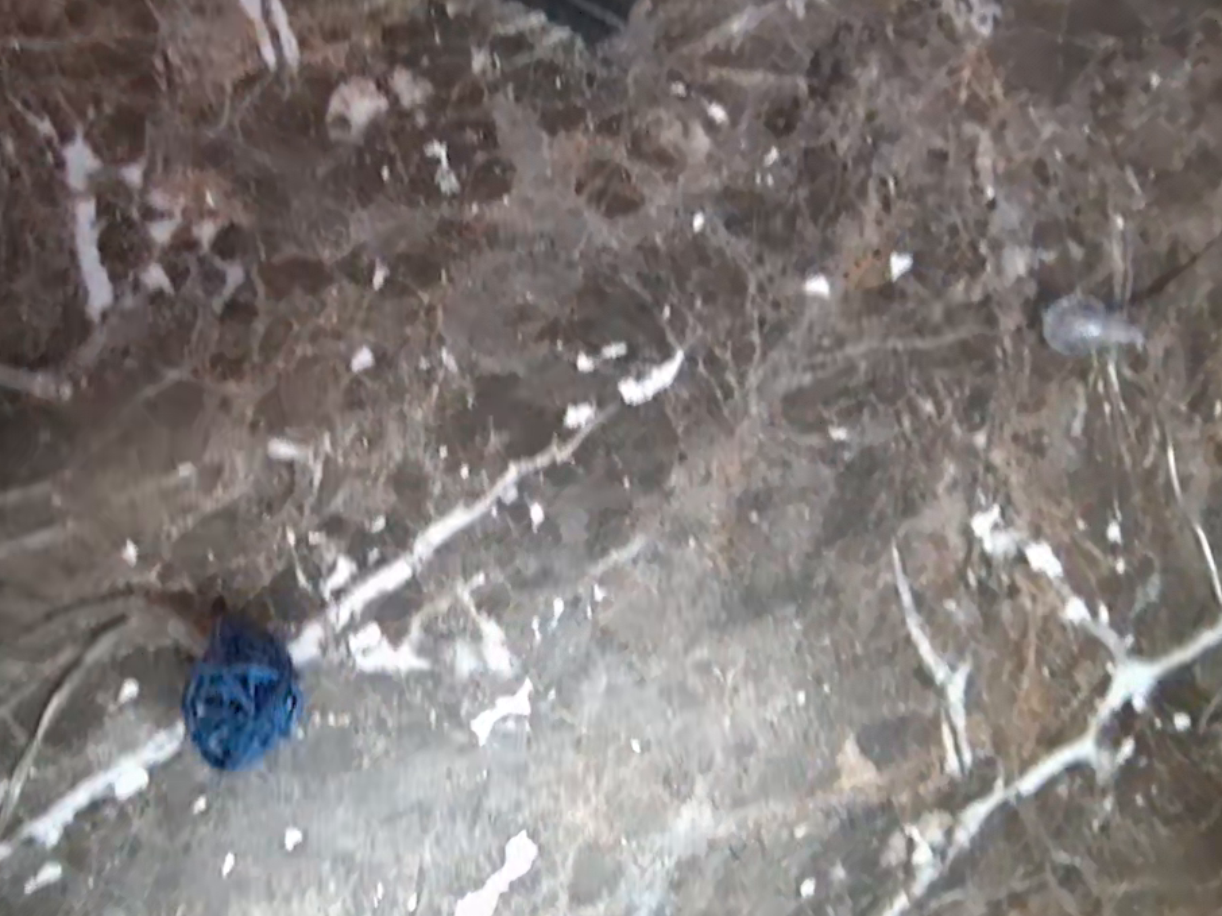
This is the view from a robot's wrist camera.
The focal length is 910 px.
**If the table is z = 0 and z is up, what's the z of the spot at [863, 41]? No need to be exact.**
0 cm

